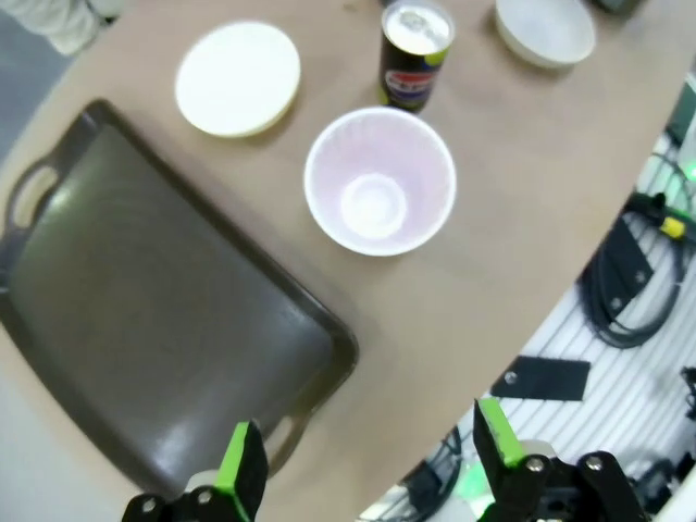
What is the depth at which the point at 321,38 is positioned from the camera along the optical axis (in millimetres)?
352

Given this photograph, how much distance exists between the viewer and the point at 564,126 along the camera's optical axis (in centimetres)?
35.7

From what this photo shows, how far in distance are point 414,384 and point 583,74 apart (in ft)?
1.298

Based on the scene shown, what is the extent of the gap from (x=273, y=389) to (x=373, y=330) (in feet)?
0.347

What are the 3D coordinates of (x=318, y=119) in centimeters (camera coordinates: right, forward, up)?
(-2.0, 35.3, 14.2)

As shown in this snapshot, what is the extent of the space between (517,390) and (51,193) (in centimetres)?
62.5

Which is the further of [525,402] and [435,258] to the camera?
[525,402]

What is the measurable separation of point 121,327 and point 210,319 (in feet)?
0.294

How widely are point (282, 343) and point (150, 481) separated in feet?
0.671

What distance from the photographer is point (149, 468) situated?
0.327 metres

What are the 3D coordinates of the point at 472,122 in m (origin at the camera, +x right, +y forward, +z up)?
(0.130, 0.352, 0.144)

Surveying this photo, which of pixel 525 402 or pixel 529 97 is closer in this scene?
pixel 529 97

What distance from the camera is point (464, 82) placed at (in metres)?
0.351

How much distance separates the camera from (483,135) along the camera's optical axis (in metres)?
0.354

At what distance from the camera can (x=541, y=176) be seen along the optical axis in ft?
1.175

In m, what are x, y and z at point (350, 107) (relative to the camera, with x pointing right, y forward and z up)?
(0.011, 0.357, 0.156)

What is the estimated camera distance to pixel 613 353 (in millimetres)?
534

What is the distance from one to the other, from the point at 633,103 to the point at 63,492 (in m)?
0.820

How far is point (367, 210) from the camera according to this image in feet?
1.049

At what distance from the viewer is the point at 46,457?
1.047ft
